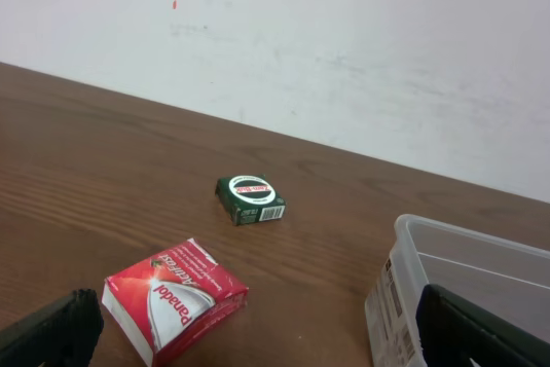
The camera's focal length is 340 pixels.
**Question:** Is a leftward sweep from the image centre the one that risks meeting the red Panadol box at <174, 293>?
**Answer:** yes

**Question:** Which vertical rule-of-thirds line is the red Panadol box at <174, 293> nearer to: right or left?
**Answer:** left

